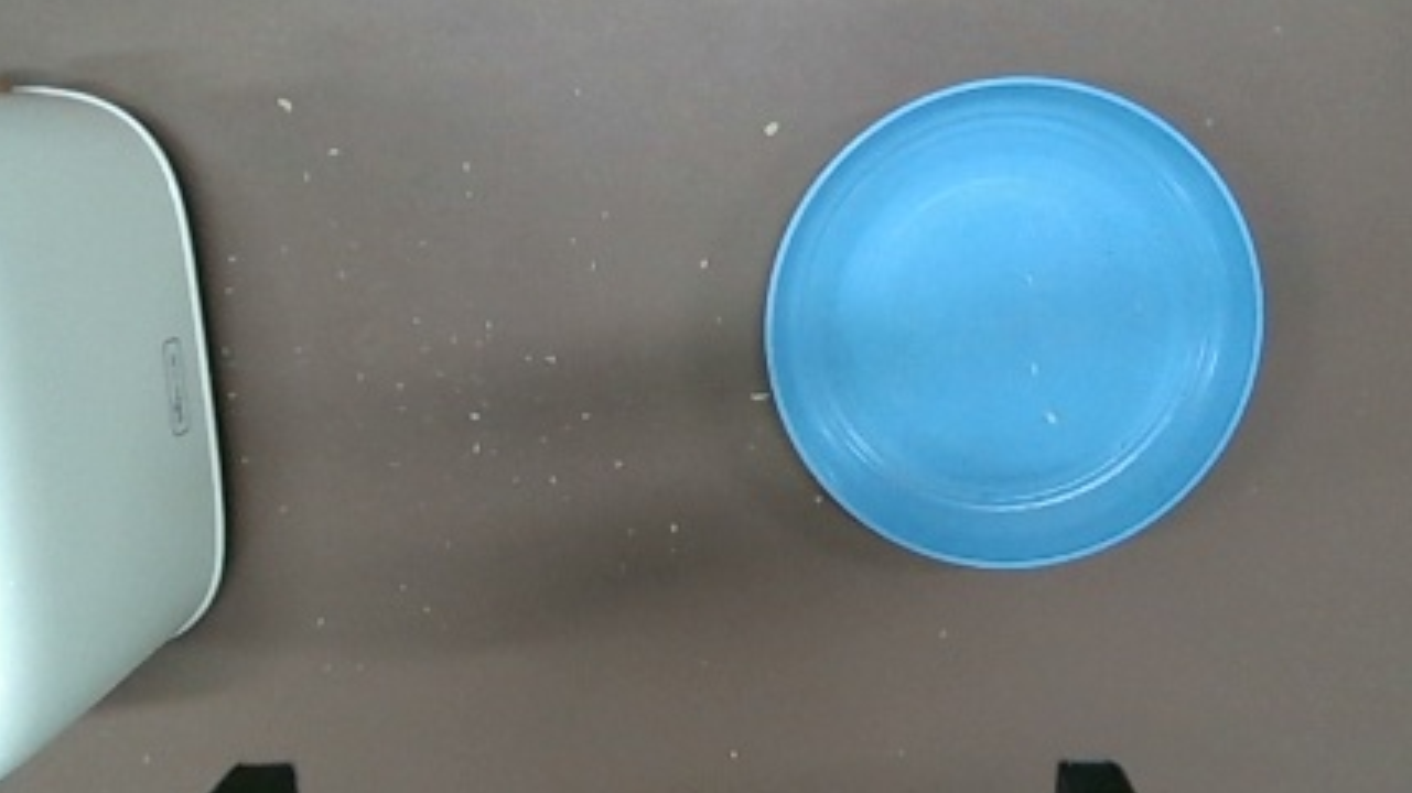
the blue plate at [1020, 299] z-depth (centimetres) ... 52.5
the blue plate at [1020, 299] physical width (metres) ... 0.198
